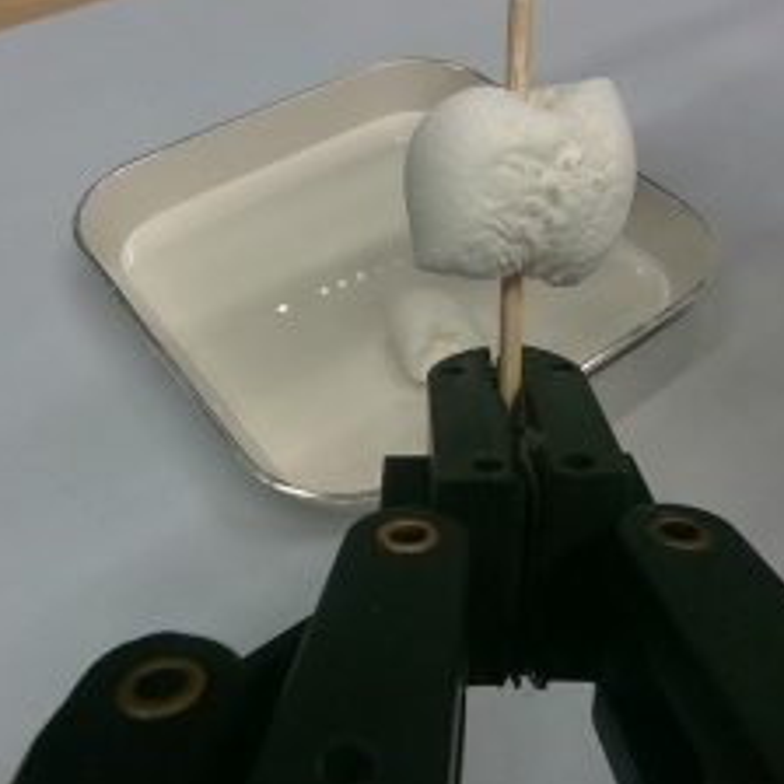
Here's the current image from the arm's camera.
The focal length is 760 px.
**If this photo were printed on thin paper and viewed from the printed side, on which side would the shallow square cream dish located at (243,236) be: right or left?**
Left

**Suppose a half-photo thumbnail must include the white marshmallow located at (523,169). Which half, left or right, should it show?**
Right

